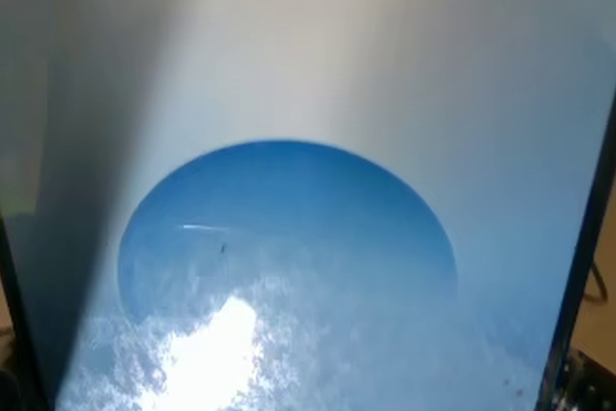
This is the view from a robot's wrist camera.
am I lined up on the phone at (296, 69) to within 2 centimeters no
